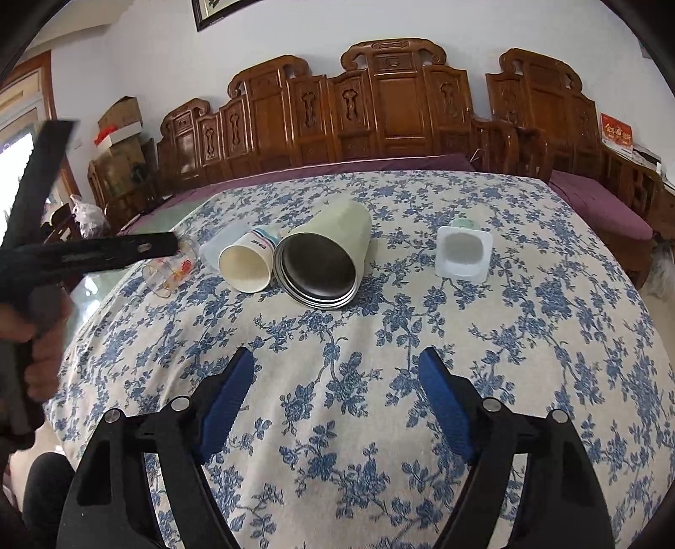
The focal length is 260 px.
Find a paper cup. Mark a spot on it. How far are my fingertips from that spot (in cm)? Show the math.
Where the fingertips would meet: pixel (338, 356), depth ~ 12.9 cm
Paper cup: pixel (244, 264), depth ~ 31.7 cm
Ahead = object depth - fingertip depth = 31.7 - 12.9 = 18.8 cm
Right of the fingertips ~ -11.7 cm
Down from the fingertips ~ -6.3 cm
Distance = sqrt(ahead**2 + right**2 + down**2) = sqrt(18.8**2 + (-11.7)**2 + (-6.3)**2) = 23.0 cm
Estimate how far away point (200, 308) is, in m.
0.33
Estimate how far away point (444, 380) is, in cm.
9.2
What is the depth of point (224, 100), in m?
1.24
